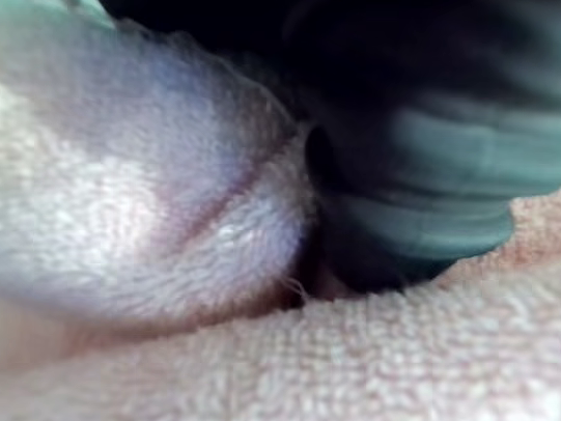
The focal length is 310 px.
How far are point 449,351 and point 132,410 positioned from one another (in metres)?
0.07

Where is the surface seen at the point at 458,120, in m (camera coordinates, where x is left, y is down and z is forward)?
(-0.037, -0.019, 0.063)

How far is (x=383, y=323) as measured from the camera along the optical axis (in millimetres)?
74

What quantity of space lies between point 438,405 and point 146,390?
66 mm

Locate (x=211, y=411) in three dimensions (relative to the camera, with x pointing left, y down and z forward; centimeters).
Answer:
(1.5, 4.4, 6.7)

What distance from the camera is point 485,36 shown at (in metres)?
0.05

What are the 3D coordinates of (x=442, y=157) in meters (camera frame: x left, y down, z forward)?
(-0.041, -0.013, 0.076)

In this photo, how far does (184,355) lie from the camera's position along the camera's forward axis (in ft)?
0.27

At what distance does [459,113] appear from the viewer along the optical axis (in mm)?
61

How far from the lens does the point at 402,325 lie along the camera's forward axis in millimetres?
73

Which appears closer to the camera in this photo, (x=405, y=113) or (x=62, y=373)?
(x=405, y=113)

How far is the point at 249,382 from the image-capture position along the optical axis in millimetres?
71

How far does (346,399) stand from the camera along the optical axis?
62 millimetres

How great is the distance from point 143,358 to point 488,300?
3.66 inches

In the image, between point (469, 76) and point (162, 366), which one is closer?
point (469, 76)

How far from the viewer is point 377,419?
0.190 ft

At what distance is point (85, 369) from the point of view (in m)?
0.09

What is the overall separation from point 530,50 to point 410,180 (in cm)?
3.3

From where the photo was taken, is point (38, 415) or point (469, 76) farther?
point (38, 415)

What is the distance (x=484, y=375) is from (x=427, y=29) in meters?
0.07

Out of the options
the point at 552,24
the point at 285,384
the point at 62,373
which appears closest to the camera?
the point at 552,24

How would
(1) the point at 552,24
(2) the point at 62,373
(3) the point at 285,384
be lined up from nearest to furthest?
(1) the point at 552,24, (3) the point at 285,384, (2) the point at 62,373

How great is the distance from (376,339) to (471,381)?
21mm
